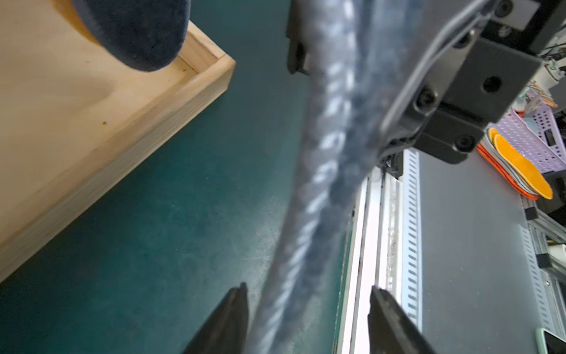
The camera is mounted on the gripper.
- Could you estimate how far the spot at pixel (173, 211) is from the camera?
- 11.1in
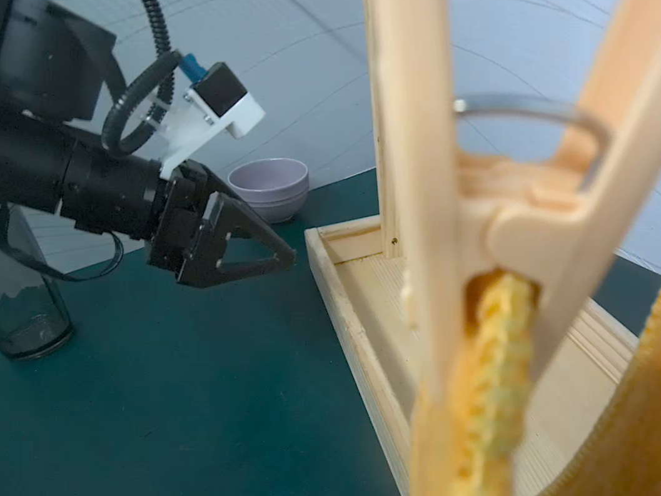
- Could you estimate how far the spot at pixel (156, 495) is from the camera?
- 13.4in
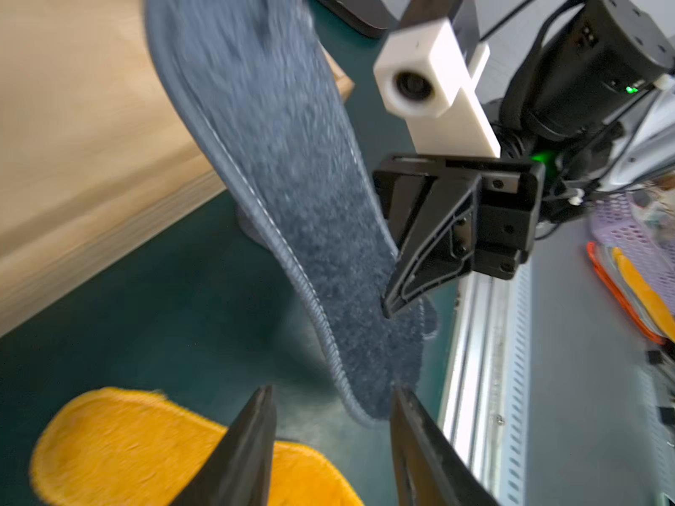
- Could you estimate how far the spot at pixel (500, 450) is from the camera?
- 13.0in
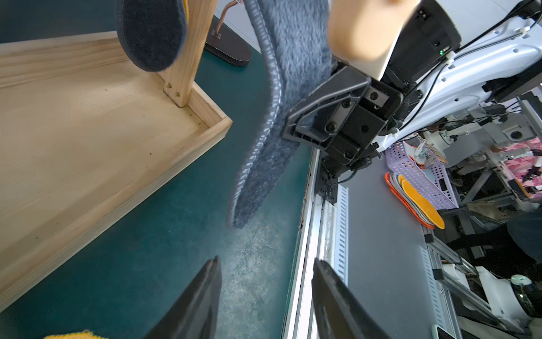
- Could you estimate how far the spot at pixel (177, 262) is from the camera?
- 10.6in
